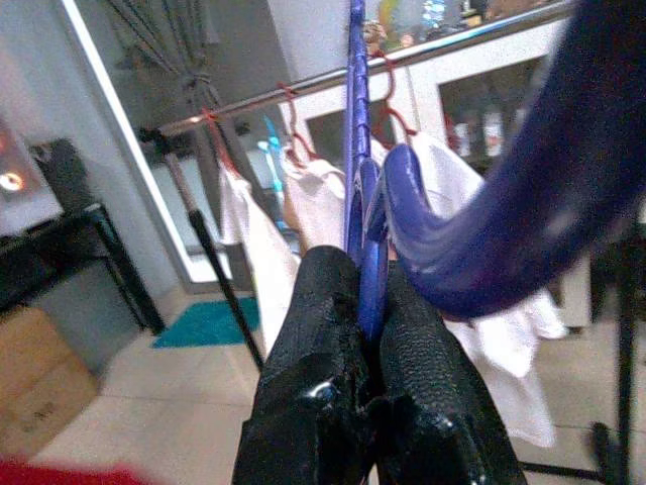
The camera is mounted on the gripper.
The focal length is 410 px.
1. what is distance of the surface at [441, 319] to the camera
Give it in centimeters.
Around 6.9 centimeters
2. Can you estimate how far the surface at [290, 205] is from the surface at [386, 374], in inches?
Around 24.6 inches
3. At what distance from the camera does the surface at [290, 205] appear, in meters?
Around 0.680 meters
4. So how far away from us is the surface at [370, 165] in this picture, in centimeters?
Around 8.9 centimeters
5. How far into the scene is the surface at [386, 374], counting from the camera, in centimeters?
Around 6.2 centimeters
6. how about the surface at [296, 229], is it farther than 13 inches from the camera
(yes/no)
Yes
